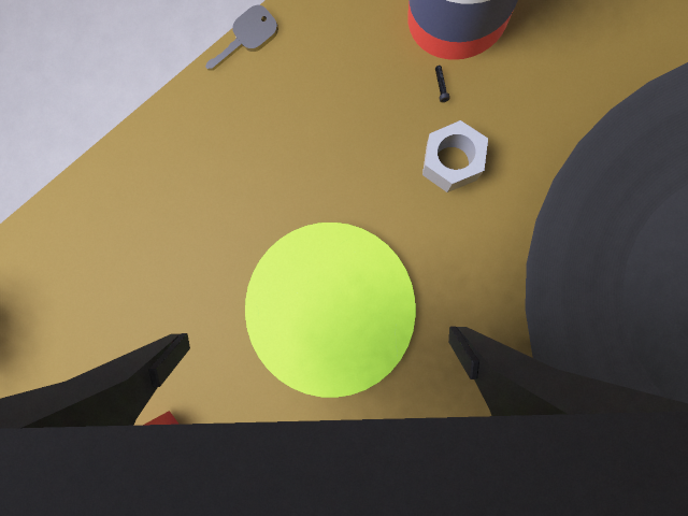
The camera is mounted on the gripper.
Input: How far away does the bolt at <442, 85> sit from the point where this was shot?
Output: 203 millimeters
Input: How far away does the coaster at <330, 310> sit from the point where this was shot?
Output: 200 millimeters
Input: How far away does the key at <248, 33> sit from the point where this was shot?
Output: 227 millimeters
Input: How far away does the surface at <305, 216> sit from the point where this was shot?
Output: 212 millimeters
